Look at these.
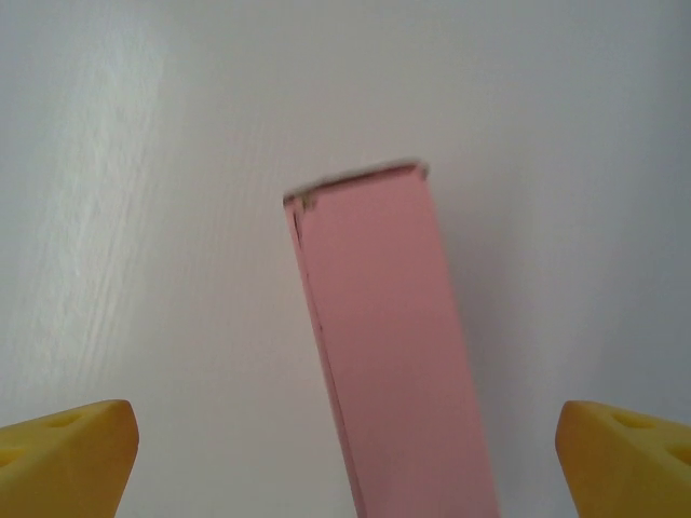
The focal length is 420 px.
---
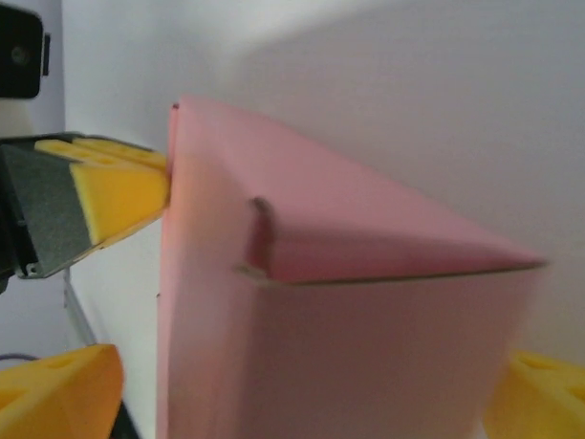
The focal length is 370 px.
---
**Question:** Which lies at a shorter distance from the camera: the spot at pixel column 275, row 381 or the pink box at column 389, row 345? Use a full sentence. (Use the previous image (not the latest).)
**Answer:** From the camera's viewpoint, the closer of the spot at pixel column 275, row 381 and the pink box at column 389, row 345 is the pink box at column 389, row 345.

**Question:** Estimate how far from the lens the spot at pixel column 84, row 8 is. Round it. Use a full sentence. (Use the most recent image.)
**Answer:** Along the camera's viewing axis, the spot at pixel column 84, row 8 is 43 cm out.

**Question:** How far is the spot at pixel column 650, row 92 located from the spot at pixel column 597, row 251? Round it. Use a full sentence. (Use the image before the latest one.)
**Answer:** The estimated distance from the spot at pixel column 597, row 251 to the spot at pixel column 650, row 92 is 9 cm.

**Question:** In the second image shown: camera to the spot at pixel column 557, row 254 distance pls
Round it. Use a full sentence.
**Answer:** The range from the camera to the spot at pixel column 557, row 254 is 9 cm.

